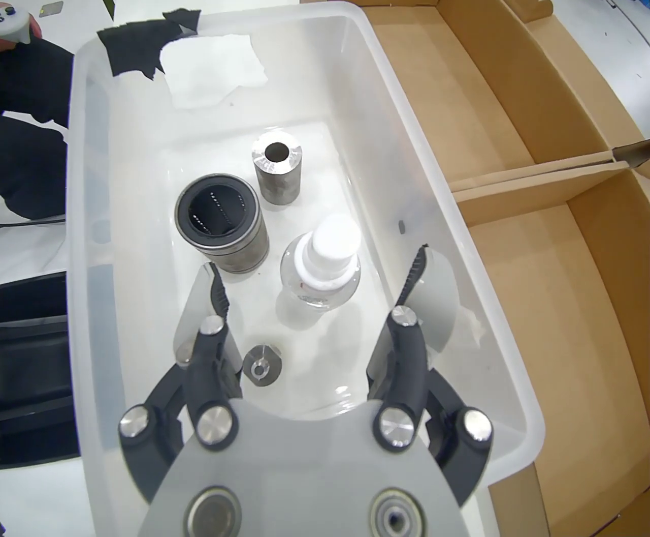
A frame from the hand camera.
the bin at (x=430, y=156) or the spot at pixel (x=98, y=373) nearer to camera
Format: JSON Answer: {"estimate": "spot at pixel (x=98, y=373)"}
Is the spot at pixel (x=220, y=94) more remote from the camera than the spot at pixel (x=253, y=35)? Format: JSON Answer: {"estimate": true}
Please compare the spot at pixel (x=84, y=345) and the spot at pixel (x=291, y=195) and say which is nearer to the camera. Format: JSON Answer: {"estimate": "spot at pixel (x=84, y=345)"}
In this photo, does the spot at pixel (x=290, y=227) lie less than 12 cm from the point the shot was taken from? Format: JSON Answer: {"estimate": false}
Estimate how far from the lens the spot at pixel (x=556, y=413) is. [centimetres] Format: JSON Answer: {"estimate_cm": 19.1}
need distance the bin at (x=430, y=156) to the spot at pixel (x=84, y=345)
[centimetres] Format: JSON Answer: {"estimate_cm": 19.1}
